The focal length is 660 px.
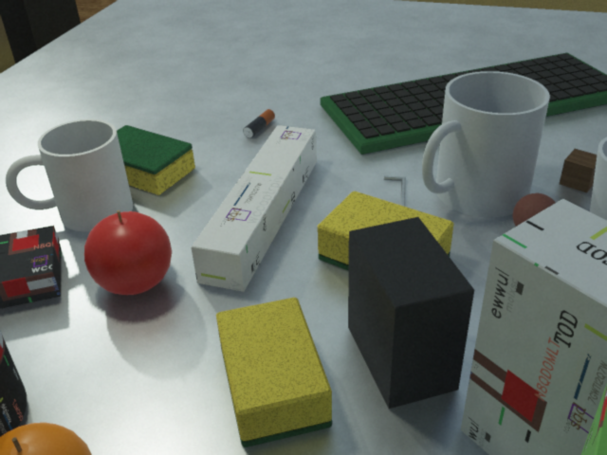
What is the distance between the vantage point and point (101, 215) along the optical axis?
2.031 feet

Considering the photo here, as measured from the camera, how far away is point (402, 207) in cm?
57.4

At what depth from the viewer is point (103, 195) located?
61.0 centimetres

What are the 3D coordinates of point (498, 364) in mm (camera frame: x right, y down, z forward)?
(111, 78, 375)

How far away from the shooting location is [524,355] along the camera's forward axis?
355 mm

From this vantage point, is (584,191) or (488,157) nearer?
(488,157)

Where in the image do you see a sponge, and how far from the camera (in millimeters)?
(154, 158), 670 millimeters

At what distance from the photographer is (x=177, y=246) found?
60.2 cm

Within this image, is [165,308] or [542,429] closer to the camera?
[542,429]

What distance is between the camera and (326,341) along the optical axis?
50.1 centimetres

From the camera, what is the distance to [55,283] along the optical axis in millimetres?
543

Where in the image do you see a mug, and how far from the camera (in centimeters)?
(487, 142), 57.7 centimeters

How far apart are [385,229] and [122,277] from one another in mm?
210

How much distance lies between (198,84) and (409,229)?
519 millimetres

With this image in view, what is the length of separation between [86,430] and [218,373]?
96 mm

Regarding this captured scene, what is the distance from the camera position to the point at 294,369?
43.3cm

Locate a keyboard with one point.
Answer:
(424, 100)

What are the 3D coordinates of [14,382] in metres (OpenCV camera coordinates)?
(-0.191, 0.103, 0.437)

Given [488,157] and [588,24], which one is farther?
[588,24]

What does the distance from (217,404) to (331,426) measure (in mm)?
81
